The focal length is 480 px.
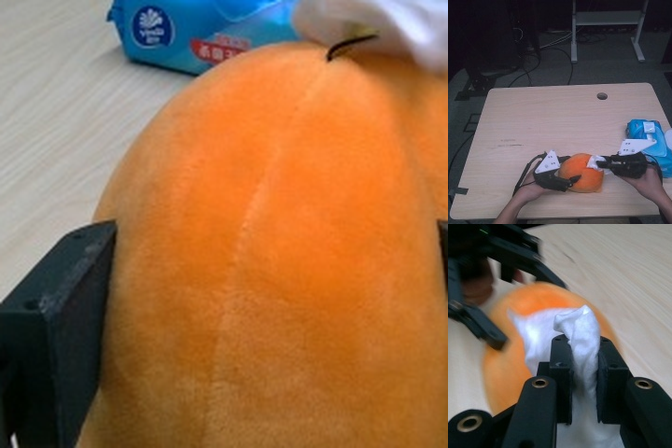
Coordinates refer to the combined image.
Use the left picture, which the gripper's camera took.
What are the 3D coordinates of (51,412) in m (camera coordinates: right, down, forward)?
(-0.025, 0.027, 0.069)

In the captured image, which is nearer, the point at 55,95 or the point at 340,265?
the point at 340,265

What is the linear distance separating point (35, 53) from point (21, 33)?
0.153ft

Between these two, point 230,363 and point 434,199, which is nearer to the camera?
point 230,363

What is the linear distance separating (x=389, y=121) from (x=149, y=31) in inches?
10.75

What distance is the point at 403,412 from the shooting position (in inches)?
2.86

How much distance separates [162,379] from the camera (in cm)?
7.5

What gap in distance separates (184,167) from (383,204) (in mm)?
35

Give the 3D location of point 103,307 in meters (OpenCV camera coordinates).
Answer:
(-0.021, 0.015, 0.084)

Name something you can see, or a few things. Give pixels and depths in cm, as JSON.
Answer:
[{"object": "toy", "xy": [283, 263], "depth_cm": 7.4}]

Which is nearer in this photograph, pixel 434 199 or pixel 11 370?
pixel 11 370

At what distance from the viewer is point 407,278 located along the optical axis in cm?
7.8

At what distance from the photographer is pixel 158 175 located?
8.8 cm

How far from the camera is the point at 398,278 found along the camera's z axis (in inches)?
3.02

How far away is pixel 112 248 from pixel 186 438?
0.04m

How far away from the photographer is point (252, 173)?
0.08 m

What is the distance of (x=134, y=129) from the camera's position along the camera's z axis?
288mm

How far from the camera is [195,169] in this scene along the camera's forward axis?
0.09 meters
